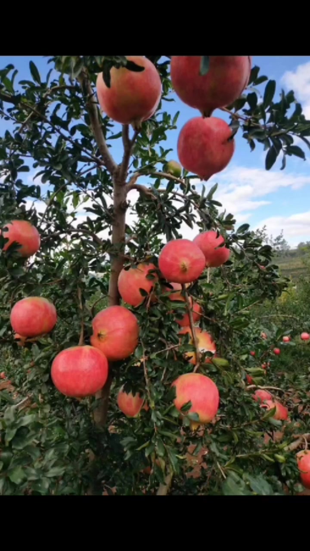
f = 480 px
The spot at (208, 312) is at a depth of 100.7 cm.
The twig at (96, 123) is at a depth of 89.1 cm.
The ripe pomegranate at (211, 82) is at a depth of 61.1 cm.
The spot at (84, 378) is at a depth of 85.7 cm.
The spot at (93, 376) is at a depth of 86.6 cm.
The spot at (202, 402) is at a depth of 83.9 cm.
